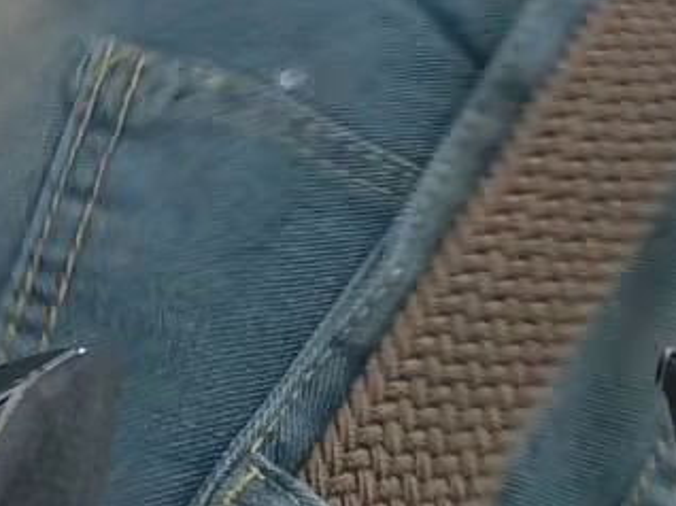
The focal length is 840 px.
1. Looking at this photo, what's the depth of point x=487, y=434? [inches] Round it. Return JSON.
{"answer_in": 6}
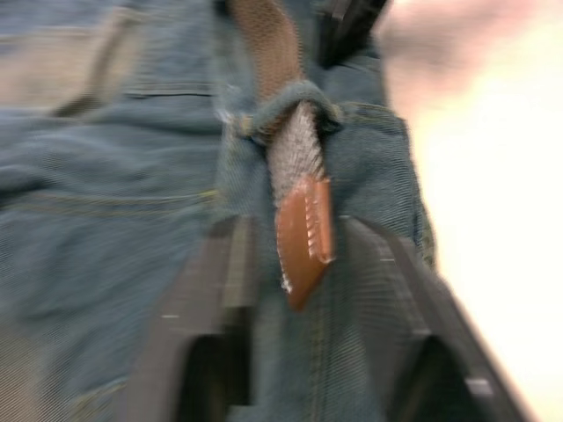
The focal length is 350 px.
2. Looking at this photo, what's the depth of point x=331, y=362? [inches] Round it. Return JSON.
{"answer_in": 5}
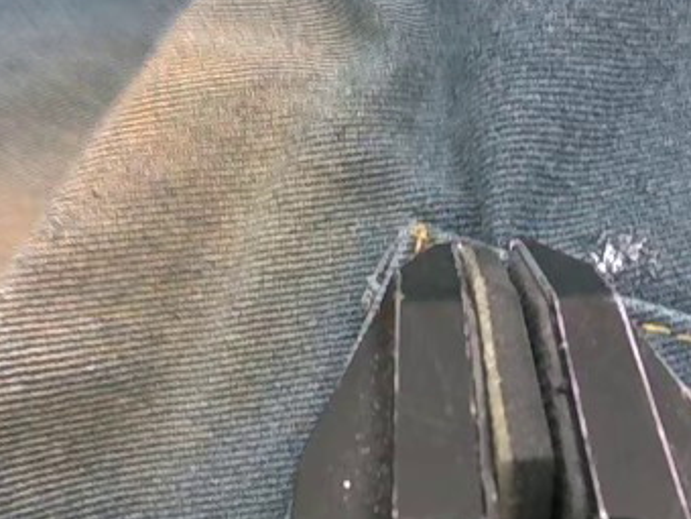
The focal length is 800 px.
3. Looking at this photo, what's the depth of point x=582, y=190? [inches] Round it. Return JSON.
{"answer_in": 4}
